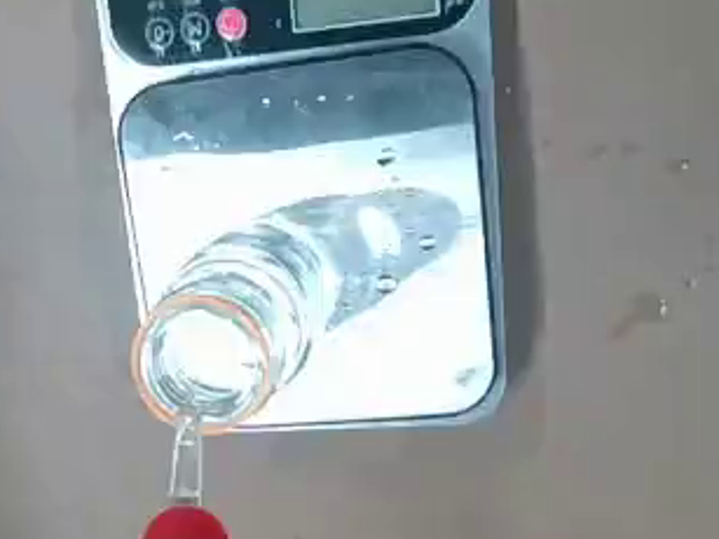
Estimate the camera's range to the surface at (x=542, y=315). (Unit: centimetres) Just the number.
38.3
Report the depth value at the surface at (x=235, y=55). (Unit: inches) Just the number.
13.7
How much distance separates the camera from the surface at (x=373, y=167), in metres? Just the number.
0.343
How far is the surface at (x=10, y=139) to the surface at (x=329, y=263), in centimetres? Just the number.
15.4
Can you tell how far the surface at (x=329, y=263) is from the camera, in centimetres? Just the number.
34.8
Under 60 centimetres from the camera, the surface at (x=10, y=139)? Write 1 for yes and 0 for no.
1
